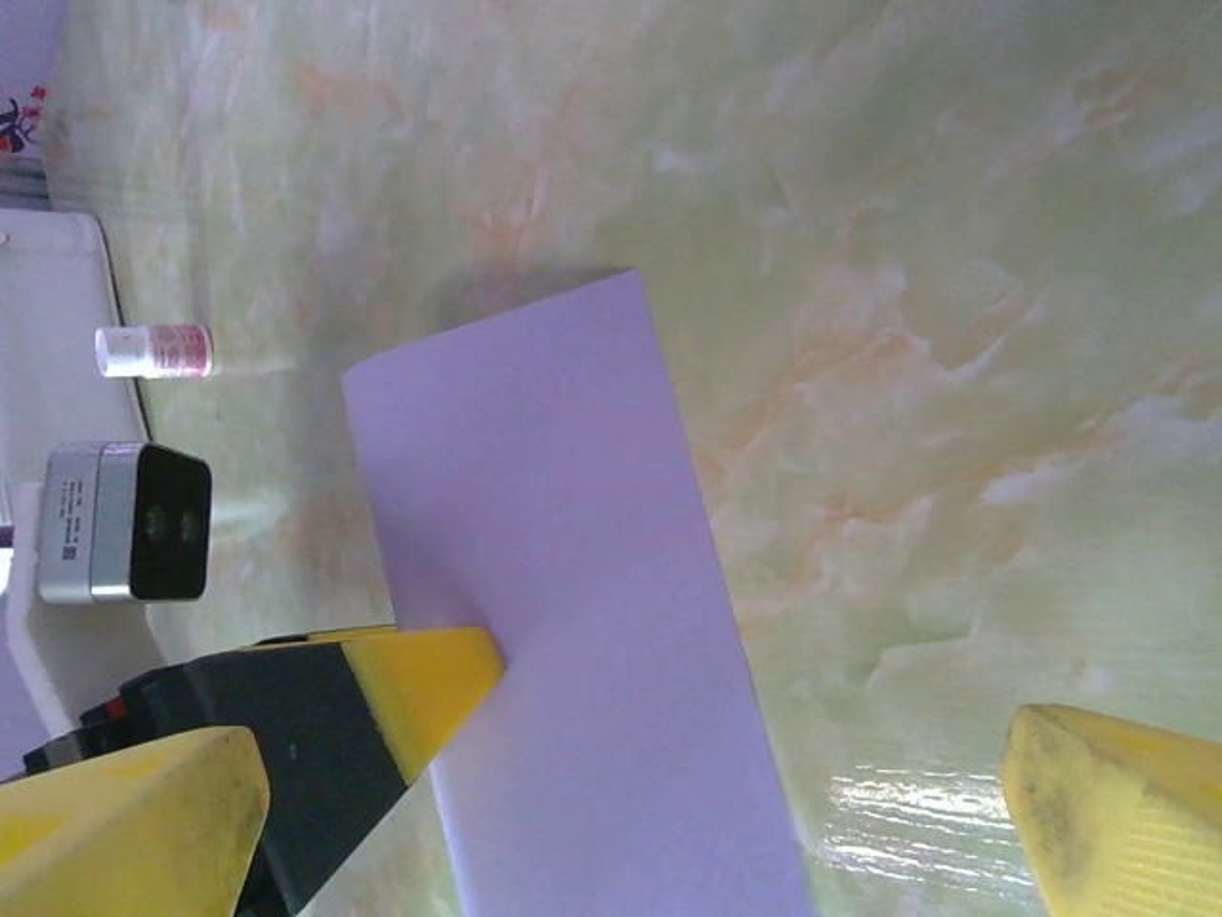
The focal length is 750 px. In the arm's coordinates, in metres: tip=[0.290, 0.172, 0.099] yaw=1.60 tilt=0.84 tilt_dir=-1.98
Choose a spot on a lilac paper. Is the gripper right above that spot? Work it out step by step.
Lilac paper: at (608, 784)
Going straight down, the gripper lands at: (925, 596)
Error right in the image ≈ -0.081 m
Error up in the image ≈ -0.067 m
Image right, in the arm's axes = (cos(yaw), sin(yaw)) = (cos(1.60), sin(1.60)) = (-0.029, 1.000)
Image up, in the arm's axes = (-sin(yaw), cos(yaw)) = (-1.000, -0.029)
Move = error right · image right + error up · image up = -0.081 · (-0.029, 1.000) + (-0.067) · (-1.000, -0.029) = (0.069, -0.079) m
Goal = tip + move = (0.290, 0.172) + (0.069, -0.079) = (0.359, 0.093) m
Length of the move = √(0.069² + (-0.079)²) = 0.105 m
Lined up (within 0.02 m)? 0.105 ≥ 0.02, so no
